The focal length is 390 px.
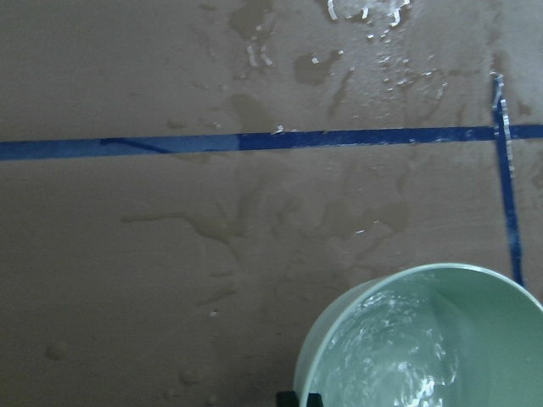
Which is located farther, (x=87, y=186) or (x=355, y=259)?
(x=355, y=259)

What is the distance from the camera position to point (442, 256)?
259 millimetres

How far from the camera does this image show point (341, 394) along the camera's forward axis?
0.657ft

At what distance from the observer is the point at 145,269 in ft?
0.701

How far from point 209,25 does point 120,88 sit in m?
0.063

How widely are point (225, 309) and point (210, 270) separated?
24 mm

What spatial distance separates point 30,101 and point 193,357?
0.161 metres

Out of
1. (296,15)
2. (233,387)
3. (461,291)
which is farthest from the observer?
(296,15)

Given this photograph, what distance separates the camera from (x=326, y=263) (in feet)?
0.785

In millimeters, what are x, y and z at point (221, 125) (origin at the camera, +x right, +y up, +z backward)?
(-29, 47, -228)

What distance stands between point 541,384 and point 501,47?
220mm

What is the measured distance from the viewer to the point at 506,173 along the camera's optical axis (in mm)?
275

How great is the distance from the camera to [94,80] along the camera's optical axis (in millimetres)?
212

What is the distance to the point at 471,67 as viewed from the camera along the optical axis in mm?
271

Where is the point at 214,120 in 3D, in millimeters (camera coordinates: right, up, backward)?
(-33, 49, -227)

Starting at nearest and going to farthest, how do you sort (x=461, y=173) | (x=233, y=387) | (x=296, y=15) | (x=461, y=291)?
1. (x=461, y=291)
2. (x=233, y=387)
3. (x=296, y=15)
4. (x=461, y=173)

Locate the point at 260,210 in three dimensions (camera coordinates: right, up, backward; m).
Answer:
(-0.007, -0.003, -0.231)

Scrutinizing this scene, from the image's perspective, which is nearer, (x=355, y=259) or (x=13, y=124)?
(x=13, y=124)

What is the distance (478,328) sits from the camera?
0.204 m

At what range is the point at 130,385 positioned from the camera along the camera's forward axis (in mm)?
209

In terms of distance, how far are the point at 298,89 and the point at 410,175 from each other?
91 millimetres

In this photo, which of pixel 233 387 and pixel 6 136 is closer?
pixel 6 136
